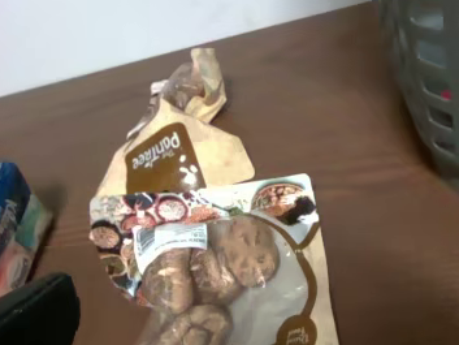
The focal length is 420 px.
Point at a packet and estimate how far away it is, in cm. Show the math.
Position in the image: (220, 263)
Opposite edges: (124, 295), (327, 276)
Apparent span = √((327 - 124)² + (295 - 276)²) = 204 px
True span ≈ 12.8 cm
Depth = focal length · true span / apparent span = 420 · 12.8 / 204 = 26.4 cm
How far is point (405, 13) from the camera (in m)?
0.206
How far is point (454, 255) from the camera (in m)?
0.266
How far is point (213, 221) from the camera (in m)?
0.282
